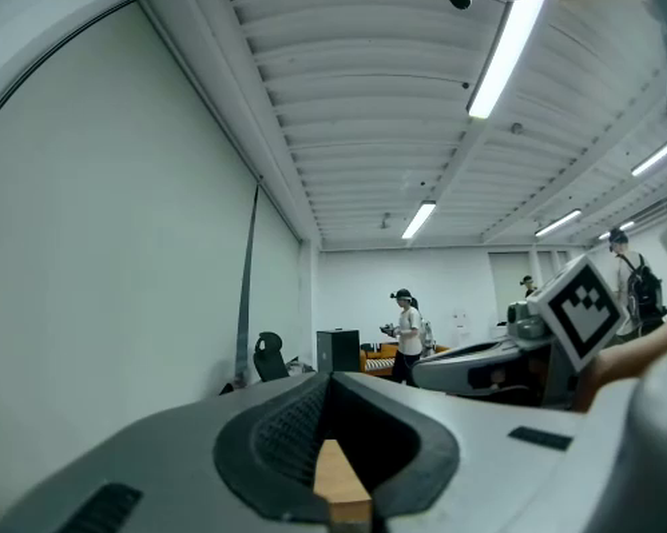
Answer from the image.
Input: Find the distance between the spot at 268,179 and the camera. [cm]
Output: 205.6 centimeters.
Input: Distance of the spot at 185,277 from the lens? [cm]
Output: Maybe 97.9 centimeters.
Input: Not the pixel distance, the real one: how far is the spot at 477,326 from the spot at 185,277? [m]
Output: About 5.038 meters.
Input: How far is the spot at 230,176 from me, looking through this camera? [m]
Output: It's about 1.459 meters away.
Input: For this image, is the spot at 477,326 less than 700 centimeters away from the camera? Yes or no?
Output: yes
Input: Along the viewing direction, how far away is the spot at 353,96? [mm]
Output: I'd estimate 1468 millimeters.
